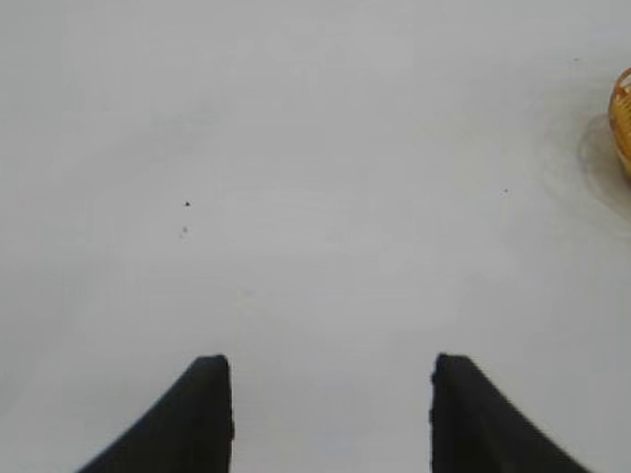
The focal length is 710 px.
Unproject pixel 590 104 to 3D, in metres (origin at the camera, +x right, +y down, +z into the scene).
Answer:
(0.183, -0.088, 0.470)

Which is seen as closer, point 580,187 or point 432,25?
point 580,187

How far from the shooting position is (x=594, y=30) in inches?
20.42

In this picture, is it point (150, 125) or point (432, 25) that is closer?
point (150, 125)

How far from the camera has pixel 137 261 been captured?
1.269 ft

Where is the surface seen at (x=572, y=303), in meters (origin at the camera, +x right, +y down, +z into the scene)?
(0.137, 0.036, 0.374)

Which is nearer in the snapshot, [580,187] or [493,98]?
[580,187]

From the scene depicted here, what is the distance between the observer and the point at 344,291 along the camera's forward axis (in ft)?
1.24

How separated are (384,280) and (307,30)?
0.717ft

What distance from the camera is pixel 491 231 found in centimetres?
40.3

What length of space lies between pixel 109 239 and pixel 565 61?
1.086 ft

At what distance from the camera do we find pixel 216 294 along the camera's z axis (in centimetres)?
37.5

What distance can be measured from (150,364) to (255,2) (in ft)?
0.98

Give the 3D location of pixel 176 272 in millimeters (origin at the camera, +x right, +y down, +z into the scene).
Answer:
(-75, 19, 383)

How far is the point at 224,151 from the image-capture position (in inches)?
17.23

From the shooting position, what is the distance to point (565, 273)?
15.20 inches

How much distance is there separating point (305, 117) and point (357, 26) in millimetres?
102

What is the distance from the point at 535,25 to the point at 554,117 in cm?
9.7

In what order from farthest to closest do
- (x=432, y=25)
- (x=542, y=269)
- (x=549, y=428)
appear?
(x=432, y=25)
(x=542, y=269)
(x=549, y=428)

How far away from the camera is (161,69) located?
1.581 ft

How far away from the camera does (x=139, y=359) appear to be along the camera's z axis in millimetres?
352

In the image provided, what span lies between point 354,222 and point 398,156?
59mm

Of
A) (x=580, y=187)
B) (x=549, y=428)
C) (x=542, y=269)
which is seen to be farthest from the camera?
(x=580, y=187)
